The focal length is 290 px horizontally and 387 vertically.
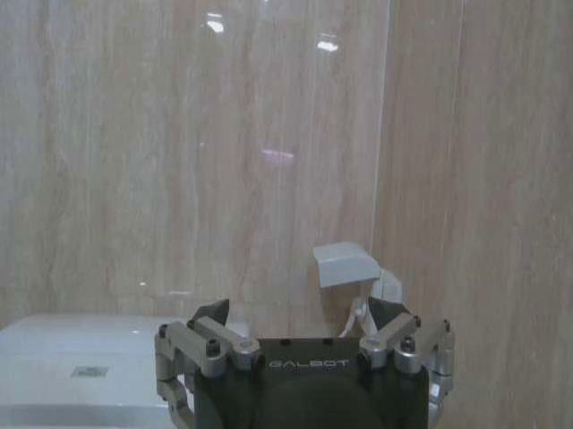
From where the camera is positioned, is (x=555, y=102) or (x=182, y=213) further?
(x=182, y=213)

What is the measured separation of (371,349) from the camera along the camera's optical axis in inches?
4.98

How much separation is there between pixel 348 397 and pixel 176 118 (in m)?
0.580

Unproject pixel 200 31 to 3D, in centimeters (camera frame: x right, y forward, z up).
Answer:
(-18.1, 58.2, 28.5)

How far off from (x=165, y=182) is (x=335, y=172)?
0.356 metres

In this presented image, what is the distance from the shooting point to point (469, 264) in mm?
341

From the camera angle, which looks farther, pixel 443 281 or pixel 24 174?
pixel 24 174

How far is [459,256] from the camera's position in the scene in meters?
0.359

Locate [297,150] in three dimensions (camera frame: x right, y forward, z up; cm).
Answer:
(1.6, 61.1, 10.9)

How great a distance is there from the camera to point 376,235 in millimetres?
614

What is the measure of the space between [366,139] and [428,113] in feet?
0.584

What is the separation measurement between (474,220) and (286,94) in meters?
0.398

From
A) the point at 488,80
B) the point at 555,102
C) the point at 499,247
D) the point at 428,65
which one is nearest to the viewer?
the point at 555,102

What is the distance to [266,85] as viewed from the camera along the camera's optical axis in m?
0.599

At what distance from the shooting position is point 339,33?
0.607 meters

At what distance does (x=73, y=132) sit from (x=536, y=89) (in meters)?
0.735

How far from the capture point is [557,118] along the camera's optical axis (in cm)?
25.2

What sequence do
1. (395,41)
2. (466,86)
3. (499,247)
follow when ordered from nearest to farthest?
(499,247) < (466,86) < (395,41)

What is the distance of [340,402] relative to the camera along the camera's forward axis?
109 millimetres

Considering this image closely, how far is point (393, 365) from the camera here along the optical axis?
0.129 m

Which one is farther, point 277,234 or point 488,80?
point 277,234

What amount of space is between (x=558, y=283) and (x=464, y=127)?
180 mm

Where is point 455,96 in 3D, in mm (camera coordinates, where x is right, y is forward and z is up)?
(223, 388, 125)
